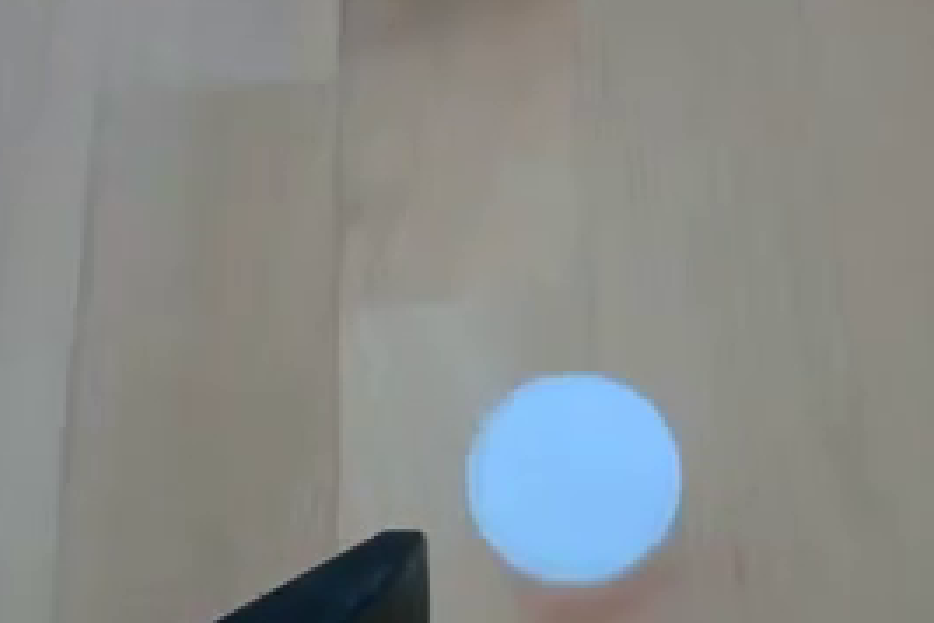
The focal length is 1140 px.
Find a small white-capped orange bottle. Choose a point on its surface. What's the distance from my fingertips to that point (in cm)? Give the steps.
Where the fingertips would meet: pixel (741, 593), depth: about 11.0 cm
Small white-capped orange bottle: pixel (575, 484), depth: about 13.7 cm
Ahead = object depth - fingertip depth = 13.7 - 11.0 = 2.7 cm
Right of the fingertips: about -1.7 cm
Down from the fingertips: about -0.8 cm
Straight-line distance = sqrt(ahead^2 + right^2 + down^2) = sqrt(2.7^2 + (-1.7)^2 + (-0.8)^2) = 3.3 cm
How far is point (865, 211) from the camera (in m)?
0.219
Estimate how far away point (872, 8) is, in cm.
23.3
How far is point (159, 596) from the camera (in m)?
0.192
